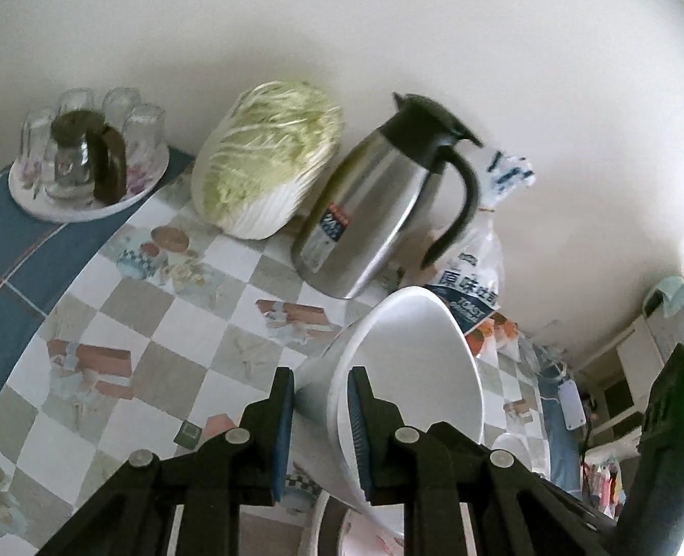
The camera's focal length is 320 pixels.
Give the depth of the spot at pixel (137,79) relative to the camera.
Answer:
The image puts the spot at pixel (137,79) at a depth of 37.6 centimetres.
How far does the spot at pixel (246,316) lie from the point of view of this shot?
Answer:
From the lens, the spot at pixel (246,316) is about 34.3 centimetres away.
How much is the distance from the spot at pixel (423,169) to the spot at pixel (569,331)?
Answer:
The estimated distance from the spot at pixel (569,331) to the spot at pixel (423,169) is 63.7 centimetres.
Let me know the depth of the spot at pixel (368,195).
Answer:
Along the camera's viewing axis, the spot at pixel (368,195) is 34.3 centimetres out.
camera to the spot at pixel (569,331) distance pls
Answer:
Seen from the camera, the spot at pixel (569,331) lies at a depth of 64.1 centimetres.
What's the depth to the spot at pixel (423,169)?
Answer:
The z-distance from the camera to the spot at pixel (423,169) is 32.0 centimetres.
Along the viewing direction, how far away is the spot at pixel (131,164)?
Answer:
The camera is separated from the spot at pixel (131,164) by 38.0 centimetres.
